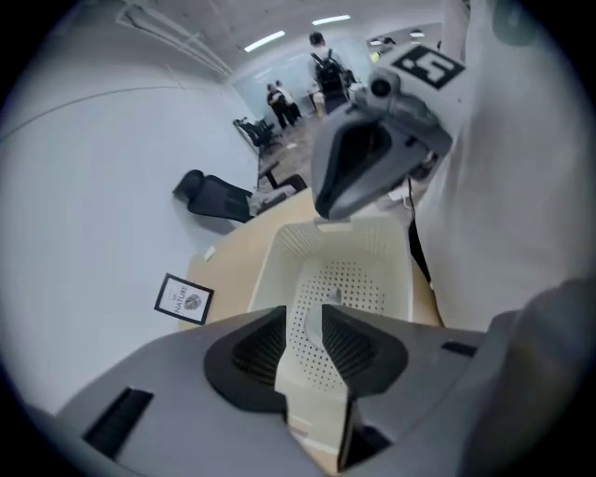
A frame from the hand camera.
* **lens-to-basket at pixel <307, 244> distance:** 13.5 inches.
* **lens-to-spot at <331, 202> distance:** 3.8 inches.
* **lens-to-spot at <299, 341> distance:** 12.1 inches.
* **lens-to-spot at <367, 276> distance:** 12.3 inches.
